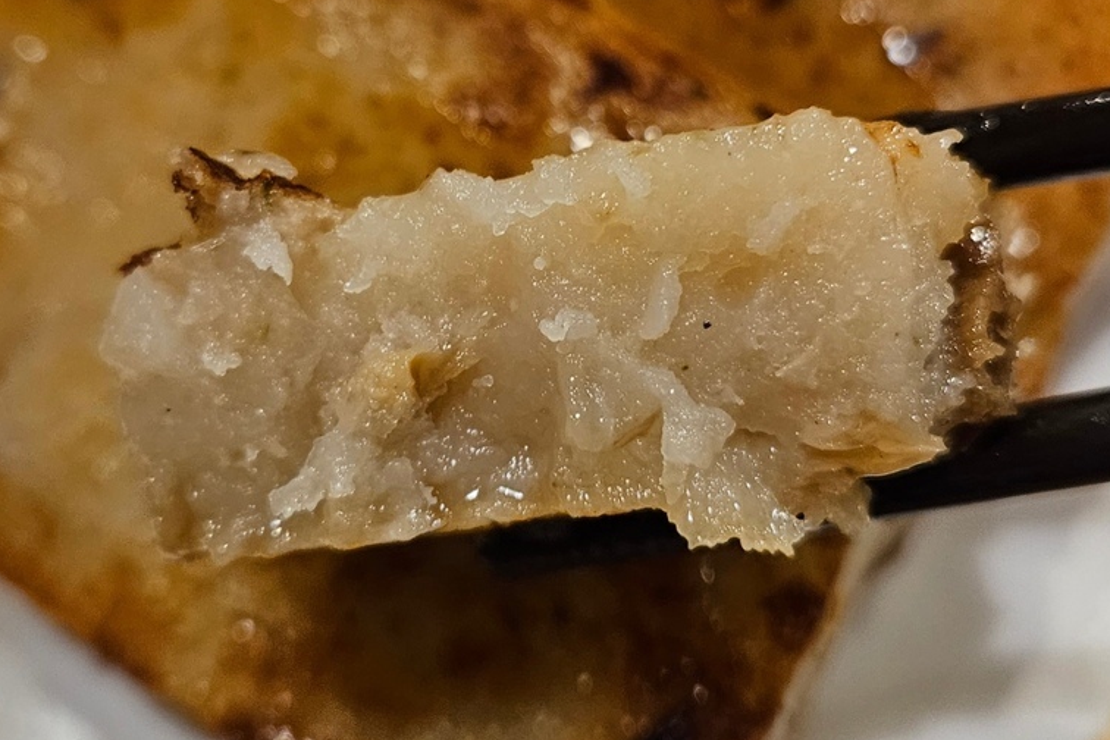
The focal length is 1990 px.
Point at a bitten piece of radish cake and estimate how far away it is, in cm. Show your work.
Location: (561, 344)
Endpoints: (125, 389), (1005, 298)
Size in pixels = √((1005 - 125)² + (389 - 298)²) = 885 px
Actual size ≈ 4.5 cm
Depth = focal length · actual size / size in pixels = 1990 · 4.5 / 885 = 10.1 cm
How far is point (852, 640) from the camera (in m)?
0.129
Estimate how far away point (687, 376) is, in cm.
10.0
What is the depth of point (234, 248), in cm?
10.3
